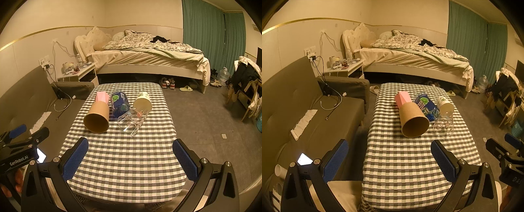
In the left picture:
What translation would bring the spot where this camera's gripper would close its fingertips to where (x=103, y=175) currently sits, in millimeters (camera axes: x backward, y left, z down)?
(-92, 75, 144)

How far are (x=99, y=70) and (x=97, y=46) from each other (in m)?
0.561

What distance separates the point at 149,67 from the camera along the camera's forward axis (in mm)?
1335

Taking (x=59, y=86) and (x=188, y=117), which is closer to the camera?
(x=59, y=86)

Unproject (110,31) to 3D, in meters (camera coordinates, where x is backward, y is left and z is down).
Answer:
(-2.198, 0.565, -2.207)

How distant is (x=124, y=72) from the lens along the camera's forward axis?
1.435 meters

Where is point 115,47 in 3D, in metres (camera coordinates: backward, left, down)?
(-1.334, 0.242, -0.961)

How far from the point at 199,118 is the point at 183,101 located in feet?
1.172

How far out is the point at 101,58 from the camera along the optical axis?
4.496ft

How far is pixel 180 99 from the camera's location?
130.3 centimetres

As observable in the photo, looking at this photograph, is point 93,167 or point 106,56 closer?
point 93,167

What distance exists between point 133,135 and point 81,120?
22.4cm

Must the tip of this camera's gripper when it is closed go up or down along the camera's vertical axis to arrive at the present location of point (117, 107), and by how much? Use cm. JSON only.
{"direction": "up", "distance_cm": 4.3}

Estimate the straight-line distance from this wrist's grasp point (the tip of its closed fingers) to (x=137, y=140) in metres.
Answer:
0.191

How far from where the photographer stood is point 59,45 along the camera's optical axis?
88.6 centimetres

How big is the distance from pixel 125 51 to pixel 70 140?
1370 millimetres

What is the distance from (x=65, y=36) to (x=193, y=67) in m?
1.924

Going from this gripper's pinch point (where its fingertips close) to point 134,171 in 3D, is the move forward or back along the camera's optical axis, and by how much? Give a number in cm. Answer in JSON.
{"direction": "forward", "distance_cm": 10.1}

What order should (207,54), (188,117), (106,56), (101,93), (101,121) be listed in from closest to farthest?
(101,121), (101,93), (188,117), (106,56), (207,54)

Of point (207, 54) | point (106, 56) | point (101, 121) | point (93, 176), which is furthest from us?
point (207, 54)

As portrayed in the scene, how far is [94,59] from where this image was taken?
138.2 centimetres

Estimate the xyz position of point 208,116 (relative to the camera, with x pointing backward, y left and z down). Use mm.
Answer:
(-1009, -1001, 95)

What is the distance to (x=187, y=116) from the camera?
1.051 meters

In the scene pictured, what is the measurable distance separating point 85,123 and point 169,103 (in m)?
1.152

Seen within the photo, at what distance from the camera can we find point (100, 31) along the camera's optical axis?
1738mm

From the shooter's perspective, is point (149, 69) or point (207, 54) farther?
point (207, 54)

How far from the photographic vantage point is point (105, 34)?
194.5 centimetres
